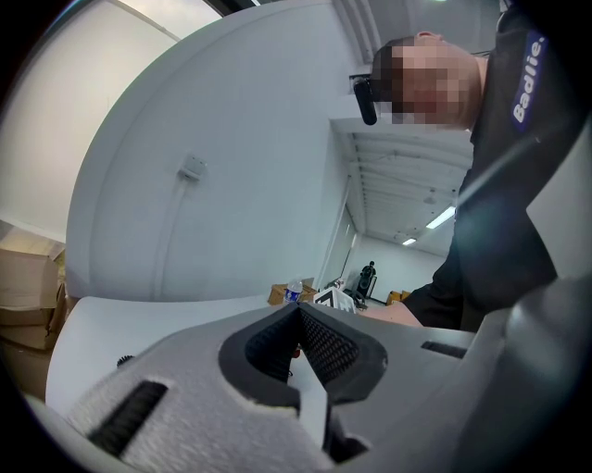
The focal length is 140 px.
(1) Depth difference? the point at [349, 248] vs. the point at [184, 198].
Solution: 3.74 metres
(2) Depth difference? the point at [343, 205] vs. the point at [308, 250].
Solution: 0.54 metres
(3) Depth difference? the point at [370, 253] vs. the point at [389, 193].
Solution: 1.88 metres
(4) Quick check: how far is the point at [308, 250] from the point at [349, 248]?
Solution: 3.18 metres
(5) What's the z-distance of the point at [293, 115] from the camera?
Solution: 0.74 metres
